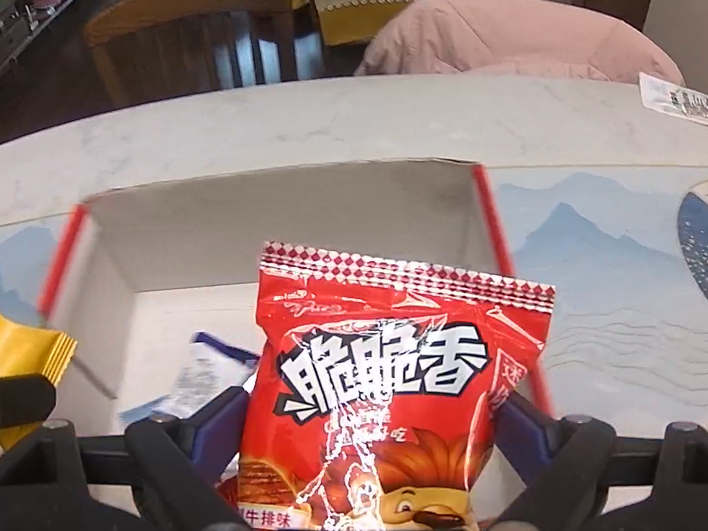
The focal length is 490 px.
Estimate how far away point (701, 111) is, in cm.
51.1
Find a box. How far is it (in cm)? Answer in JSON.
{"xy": [277, 208], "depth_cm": 31.8}
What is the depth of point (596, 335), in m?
0.34
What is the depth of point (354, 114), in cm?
50.7
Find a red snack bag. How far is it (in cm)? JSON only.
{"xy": [382, 379], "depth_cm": 12.9}
